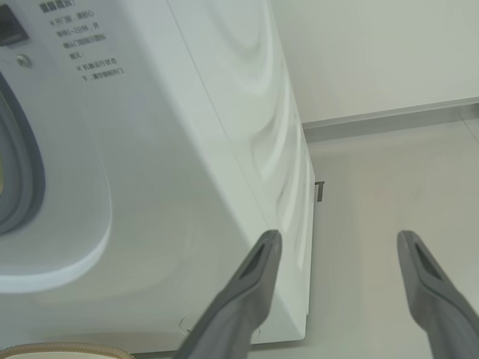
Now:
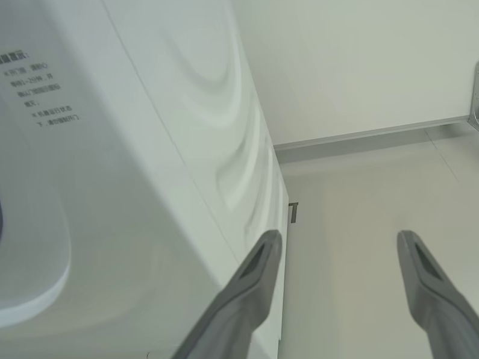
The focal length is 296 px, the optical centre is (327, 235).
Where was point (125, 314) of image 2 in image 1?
[161, 280]
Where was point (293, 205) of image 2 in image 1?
[319, 184]
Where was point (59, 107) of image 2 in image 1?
[104, 59]
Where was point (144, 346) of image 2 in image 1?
[177, 314]
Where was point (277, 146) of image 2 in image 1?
[305, 124]
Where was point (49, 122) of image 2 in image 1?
[94, 76]
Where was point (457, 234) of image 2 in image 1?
out of view
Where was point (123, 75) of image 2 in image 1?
[166, 29]
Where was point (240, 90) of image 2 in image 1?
[271, 61]
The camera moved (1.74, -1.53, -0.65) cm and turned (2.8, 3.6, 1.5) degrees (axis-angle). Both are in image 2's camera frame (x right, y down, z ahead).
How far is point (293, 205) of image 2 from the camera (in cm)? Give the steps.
Same point in image 1: (319, 184)
Lens distortion: small
With the camera's turn undone = (319, 184) rotated by (-2.8, -3.6, -1.5) degrees = (299, 199)
Disparity in x = 299 - 293 = 6 px, too small to triangulate
Depth ≈ 80.3 cm
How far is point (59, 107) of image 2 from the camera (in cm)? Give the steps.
Same point in image 1: (104, 59)
Lens distortion: too large to triangulate
Depth ≈ 17.9 cm
